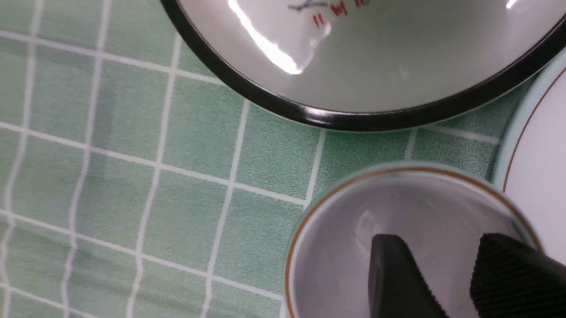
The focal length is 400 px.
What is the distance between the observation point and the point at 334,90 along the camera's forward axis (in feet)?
0.536

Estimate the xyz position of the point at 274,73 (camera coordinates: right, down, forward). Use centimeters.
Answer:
(-0.4, -3.8, 16.7)

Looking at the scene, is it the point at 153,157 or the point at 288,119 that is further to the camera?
the point at 153,157

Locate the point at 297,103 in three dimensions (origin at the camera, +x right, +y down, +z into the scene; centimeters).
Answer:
(0.5, -2.4, 16.0)

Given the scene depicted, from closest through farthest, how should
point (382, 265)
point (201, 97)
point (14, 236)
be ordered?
point (382, 265)
point (201, 97)
point (14, 236)

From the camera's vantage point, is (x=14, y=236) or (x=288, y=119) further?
(x=14, y=236)

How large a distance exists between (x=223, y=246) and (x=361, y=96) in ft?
0.322

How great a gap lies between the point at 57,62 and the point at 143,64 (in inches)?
1.87

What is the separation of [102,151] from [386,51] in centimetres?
14.6

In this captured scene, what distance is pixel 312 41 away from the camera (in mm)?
171

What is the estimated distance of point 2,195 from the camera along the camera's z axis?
0.709ft

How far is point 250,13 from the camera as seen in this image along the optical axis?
173 millimetres

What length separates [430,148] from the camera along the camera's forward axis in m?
0.173

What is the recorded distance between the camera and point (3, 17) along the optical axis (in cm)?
20.7

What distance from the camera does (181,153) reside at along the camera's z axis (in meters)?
0.197

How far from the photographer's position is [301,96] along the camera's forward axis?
0.162m

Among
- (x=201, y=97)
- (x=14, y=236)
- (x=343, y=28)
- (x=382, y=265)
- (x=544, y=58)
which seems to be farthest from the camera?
(x=14, y=236)

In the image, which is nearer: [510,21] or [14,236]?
[510,21]

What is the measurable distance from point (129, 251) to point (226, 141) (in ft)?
0.254

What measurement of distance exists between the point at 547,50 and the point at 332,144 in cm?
8.7

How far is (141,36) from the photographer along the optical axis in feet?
0.636

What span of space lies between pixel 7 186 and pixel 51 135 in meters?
0.039

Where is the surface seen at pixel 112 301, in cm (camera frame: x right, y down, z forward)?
(-9.0, 7.3, 21.1)
